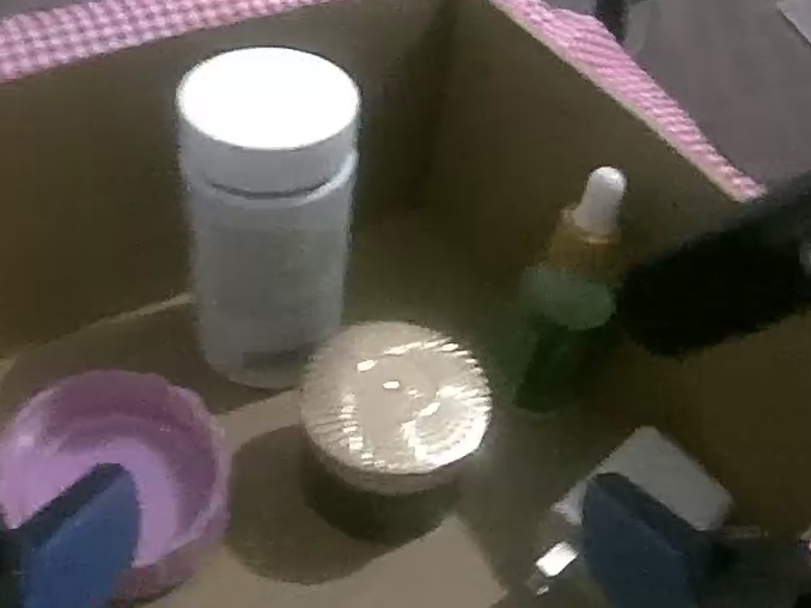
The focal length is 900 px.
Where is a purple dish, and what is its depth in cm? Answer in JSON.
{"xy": [69, 439], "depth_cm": 27.0}
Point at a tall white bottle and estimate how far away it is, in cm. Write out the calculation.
Pixel: (267, 216)
Endpoints: (186, 216), (352, 216)
Size in pixels = 352 − 186 = 166 px
True size ≈ 5.0 cm
Distance = focal length × true size ÷ size in pixels = 900 × 5.0 ÷ 166 = 27.1 cm
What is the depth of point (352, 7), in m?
0.291
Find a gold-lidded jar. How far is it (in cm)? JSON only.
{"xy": [392, 413], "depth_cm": 25.5}
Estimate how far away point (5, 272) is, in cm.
27.9
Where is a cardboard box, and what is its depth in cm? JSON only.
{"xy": [72, 193], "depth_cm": 27.6}
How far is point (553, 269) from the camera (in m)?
0.274
